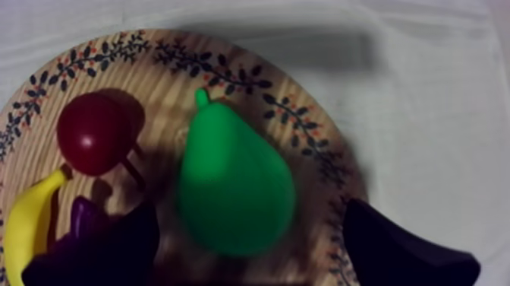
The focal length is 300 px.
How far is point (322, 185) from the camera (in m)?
0.181
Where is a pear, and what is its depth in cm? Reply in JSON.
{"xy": [236, 197], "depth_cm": 12.9}
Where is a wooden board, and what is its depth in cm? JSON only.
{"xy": [155, 64], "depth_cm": 16.8}
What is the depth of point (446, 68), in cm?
20.0
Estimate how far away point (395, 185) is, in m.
0.195
